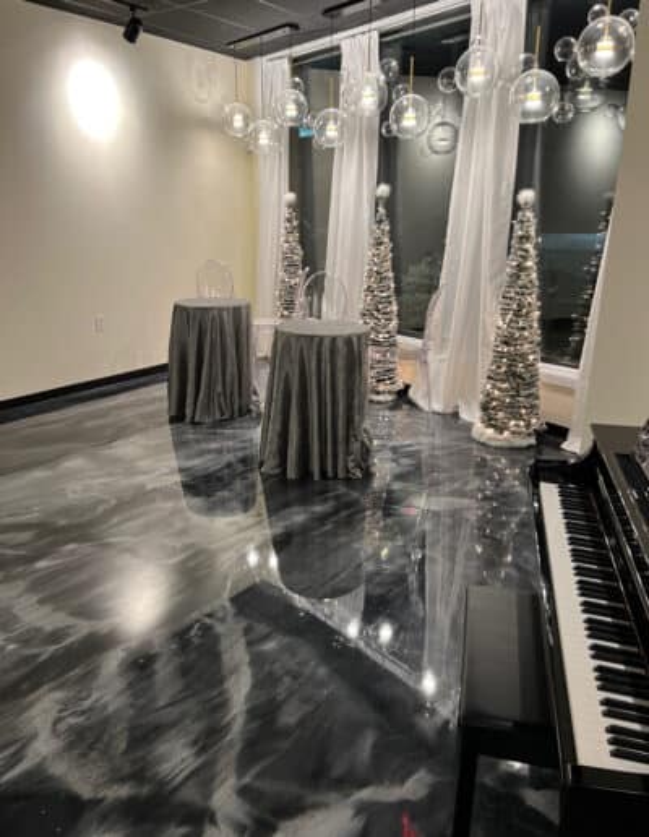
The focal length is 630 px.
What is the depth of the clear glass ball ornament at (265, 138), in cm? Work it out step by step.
Opposite edges: (263, 118), (263, 153)
True size ~ 28.0 cm
Size in the image = 153 - 118 = 35 px
Distance = focal length * true size / size in the image = 630 * 28.0 / 35 = 504.0 cm
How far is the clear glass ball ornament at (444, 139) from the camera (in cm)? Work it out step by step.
Opposite edges: (442, 119), (442, 155)
True size ~ 28.8 cm
Size in the image = 155 - 119 = 36 px
Distance = focal length * true size / size in the image = 630 * 28.8 / 36 = 504.0 cm
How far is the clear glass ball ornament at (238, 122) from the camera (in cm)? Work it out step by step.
Opposite edges: (238, 102), (238, 139)
True size ~ 28.6 cm
Size in the image = 139 - 102 = 37 px
Distance = focal length * true size / size in the image = 630 * 28.6 / 37 = 487.0 cm
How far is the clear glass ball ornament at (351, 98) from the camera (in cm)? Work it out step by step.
Opposite edges: (351, 78), (348, 114)
True size ~ 23.8 cm
Size in the image = sqrt((351 - 348)**2 + (114 - 78)**2) = 36 px
Distance = focal length * true size / size in the image = 630 * 23.8 / 36 = 416.5 cm
